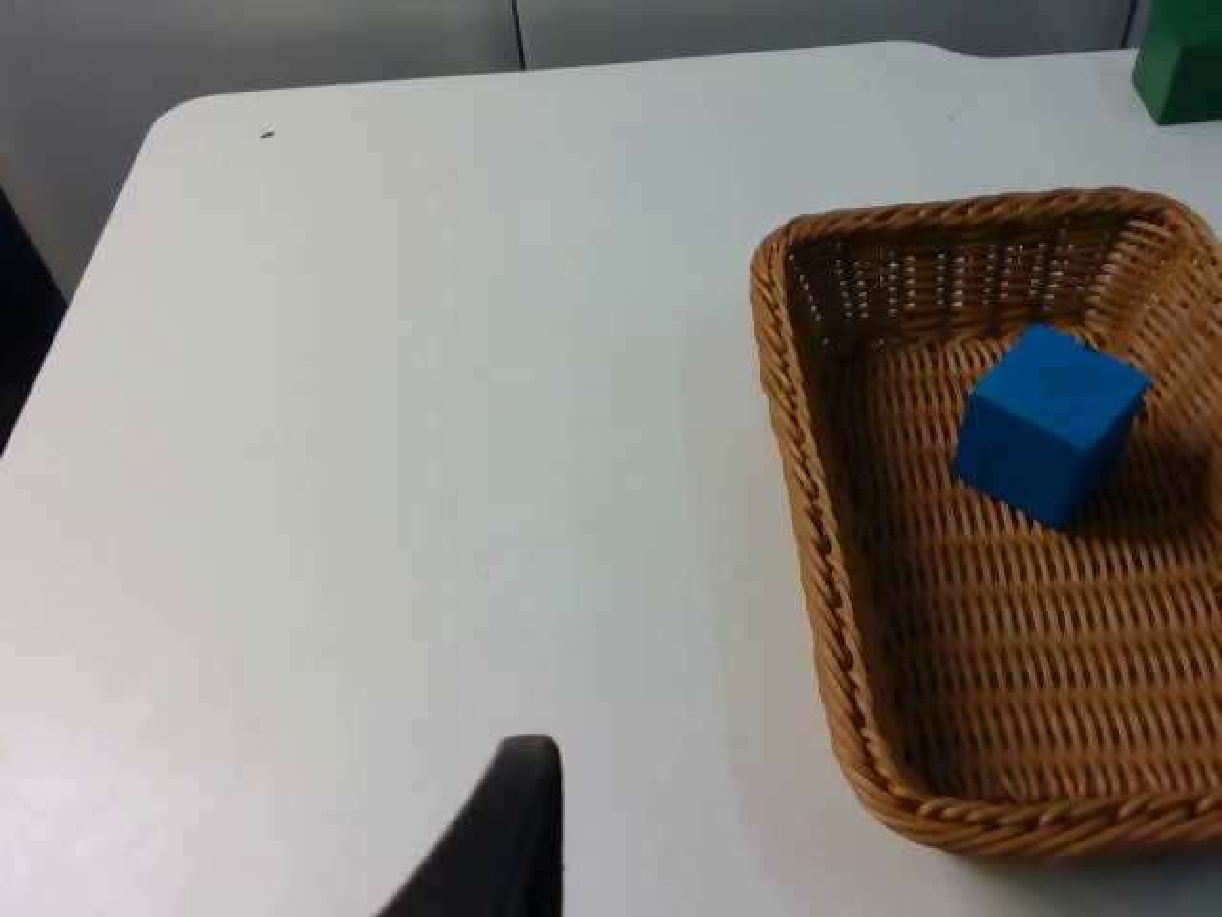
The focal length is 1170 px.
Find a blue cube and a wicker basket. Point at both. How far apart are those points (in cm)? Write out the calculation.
Blue cube: at (1054, 409), depth ~ 44.4 cm
Wicker basket: at (1020, 673), depth ~ 43.5 cm
Difference in the image plane ~ 9.9 cm
Depth difference = 44.4 - 43.5 = 0.9 cm
Straight-line distance = sqrt(difference in the image plane**2 + depth difference**2) = sqrt(9.9**2 + 0.9**2) = 9.9 cm
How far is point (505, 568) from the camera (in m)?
0.498
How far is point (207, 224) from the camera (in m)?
0.680
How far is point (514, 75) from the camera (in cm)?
76.1
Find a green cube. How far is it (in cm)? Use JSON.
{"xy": [1177, 77], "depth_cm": 64.3}
